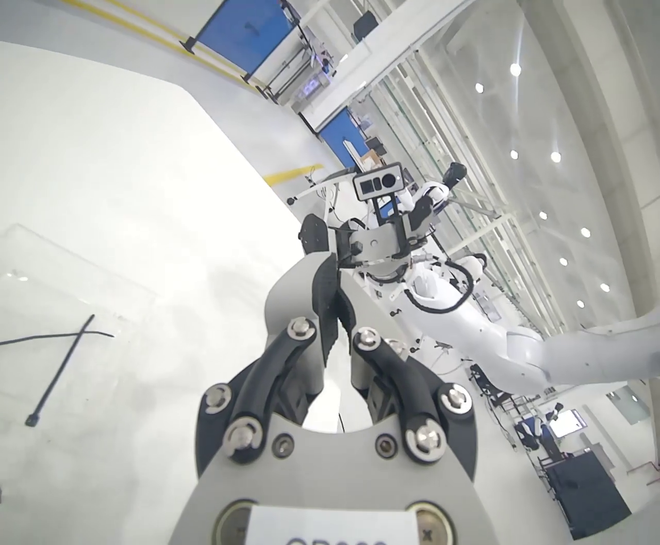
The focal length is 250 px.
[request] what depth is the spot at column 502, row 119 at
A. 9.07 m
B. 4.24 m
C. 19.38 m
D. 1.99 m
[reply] B. 4.24 m
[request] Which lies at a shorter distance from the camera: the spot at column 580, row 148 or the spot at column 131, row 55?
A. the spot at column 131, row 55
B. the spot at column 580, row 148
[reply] A. the spot at column 131, row 55
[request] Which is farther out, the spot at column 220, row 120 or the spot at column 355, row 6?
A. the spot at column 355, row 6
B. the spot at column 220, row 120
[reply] A. the spot at column 355, row 6
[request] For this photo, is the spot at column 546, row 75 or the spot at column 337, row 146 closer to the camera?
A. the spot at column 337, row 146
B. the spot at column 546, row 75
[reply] B. the spot at column 546, row 75
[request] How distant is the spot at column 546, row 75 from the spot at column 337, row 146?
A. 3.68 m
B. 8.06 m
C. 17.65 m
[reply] A. 3.68 m
